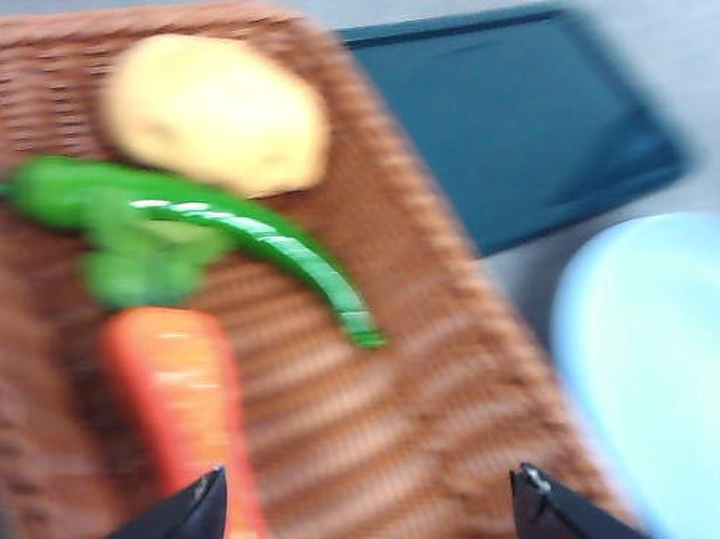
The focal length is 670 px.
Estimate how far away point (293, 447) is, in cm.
28.4
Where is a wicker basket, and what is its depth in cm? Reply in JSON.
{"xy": [382, 451], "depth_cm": 29.8}
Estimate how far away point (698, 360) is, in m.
0.389
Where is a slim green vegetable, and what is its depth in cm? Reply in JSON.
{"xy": [62, 191], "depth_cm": 26.6}
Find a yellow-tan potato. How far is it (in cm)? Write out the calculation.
Pixel: (209, 110)
Endpoints: (108, 75), (327, 145)
Size in the image = √((327 - 108)² + (145 - 75)²) = 230 px
Real size ≈ 9.8 cm
Distance from the camera = focal length × real size / size in the image = 670 × 9.8 / 230 = 28.5 cm
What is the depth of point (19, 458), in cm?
20.0
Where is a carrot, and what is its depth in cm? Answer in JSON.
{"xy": [166, 356], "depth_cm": 24.3}
